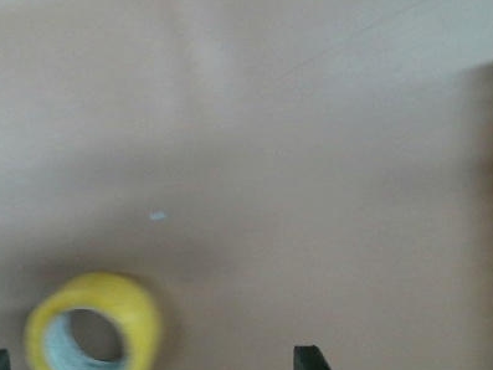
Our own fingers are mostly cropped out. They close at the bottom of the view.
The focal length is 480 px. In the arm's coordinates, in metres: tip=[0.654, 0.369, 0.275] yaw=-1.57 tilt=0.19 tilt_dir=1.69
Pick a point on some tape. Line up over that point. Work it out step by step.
Tape: pixel (94, 339)
Spot straight below the gripper: (227, 204)
Offset right in the image ~ -0.128 m
Offset up in the image ~ -0.136 m
Image right, in the arm's axes = (cos(yaw), sin(yaw)) = (cos(-1.57), sin(-1.57)) = (0.001, -1.000)
Image up, in the arm's axes = (-sin(yaw), cos(yaw)) = (1.000, 0.001)
Move = offset right * image right + offset up * image up = -0.128 * (0.001, -1.000) + (-0.136) * (1.000, 0.001) = (-0.136, 0.128) m
Goal = tip + move = (0.654, 0.369) + (-0.136, 0.128) = (0.518, 0.497) m
Length of the move = sqrt((-0.136)**2 + 0.128**2) = 0.187 m
Already lined up (within 0.02 m)? 0.187 >= 0.02, so no
